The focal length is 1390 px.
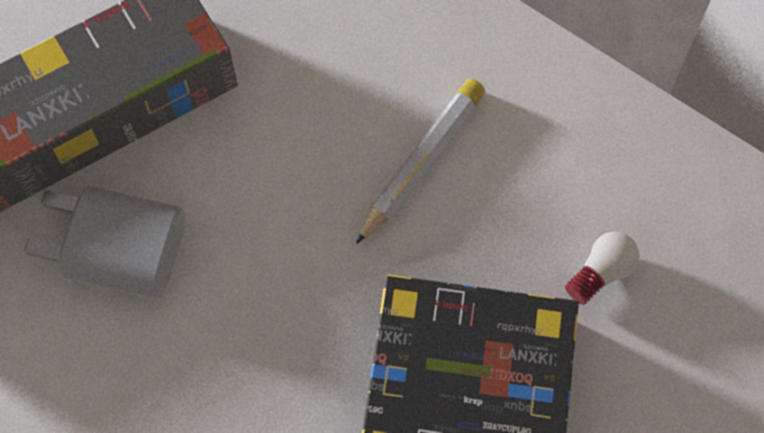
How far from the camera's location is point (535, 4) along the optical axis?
3.941 ft

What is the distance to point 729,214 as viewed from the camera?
1.946 ft

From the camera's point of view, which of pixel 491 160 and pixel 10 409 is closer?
pixel 10 409

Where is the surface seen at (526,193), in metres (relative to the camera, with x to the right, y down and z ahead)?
(0.062, -0.010, 0.597)

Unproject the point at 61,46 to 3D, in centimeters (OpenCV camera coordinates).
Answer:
(-13.4, -7.1, 58.1)

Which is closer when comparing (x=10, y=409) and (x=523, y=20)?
(x=10, y=409)

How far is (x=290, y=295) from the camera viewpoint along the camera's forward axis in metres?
0.581

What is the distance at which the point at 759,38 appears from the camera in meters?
0.683

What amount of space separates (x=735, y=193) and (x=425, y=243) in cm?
13.6

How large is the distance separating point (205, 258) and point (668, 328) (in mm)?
196

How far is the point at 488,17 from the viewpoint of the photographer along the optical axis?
627 millimetres

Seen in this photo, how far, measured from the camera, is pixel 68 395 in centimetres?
56.6

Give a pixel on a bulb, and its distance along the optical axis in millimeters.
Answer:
(604, 265), 567 millimeters

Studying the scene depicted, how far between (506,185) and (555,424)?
0.374 ft

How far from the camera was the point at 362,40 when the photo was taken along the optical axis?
0.623 m

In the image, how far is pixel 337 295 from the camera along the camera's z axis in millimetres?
581

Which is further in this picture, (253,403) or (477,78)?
(477,78)

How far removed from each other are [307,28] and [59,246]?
5.85 inches
